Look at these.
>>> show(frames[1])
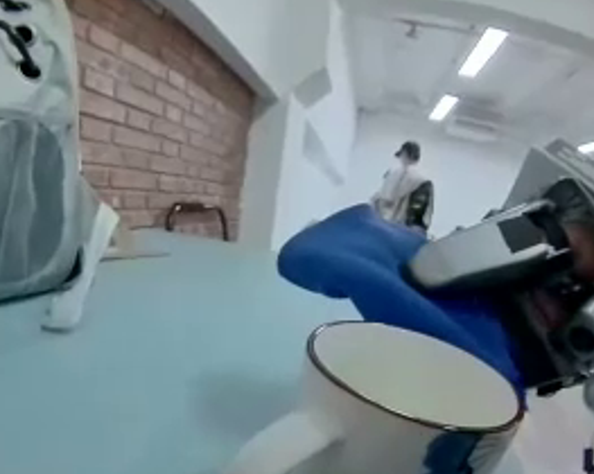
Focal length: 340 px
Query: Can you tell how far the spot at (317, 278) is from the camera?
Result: 18.5 centimeters.
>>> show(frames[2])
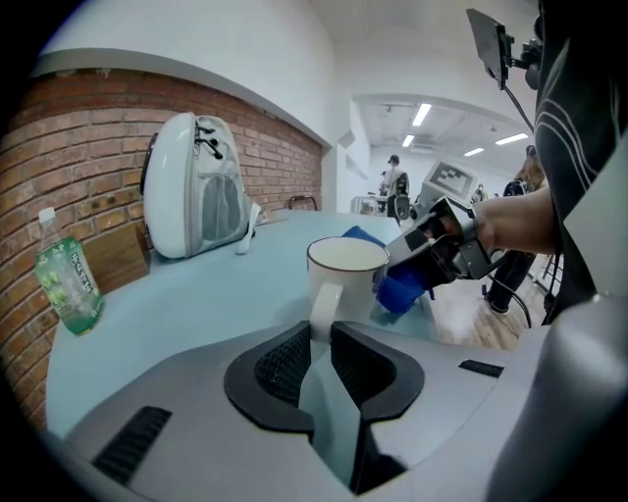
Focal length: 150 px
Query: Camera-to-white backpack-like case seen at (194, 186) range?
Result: 26.4 centimeters.
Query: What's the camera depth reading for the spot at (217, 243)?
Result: 36.6 centimeters.
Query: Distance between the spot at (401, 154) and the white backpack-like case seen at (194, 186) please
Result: 623.9 centimeters.
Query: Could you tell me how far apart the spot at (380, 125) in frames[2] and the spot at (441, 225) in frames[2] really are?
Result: 506.2 centimeters.
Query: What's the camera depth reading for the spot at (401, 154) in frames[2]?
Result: 438.0 centimeters.
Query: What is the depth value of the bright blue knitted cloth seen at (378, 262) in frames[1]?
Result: 17.9 centimeters.
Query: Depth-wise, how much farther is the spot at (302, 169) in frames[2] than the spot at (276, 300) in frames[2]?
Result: 112.5 centimeters.
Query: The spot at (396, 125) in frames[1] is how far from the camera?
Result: 567.5 centimeters.
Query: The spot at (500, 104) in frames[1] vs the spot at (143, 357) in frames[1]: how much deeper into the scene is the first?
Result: 461.5 centimeters.
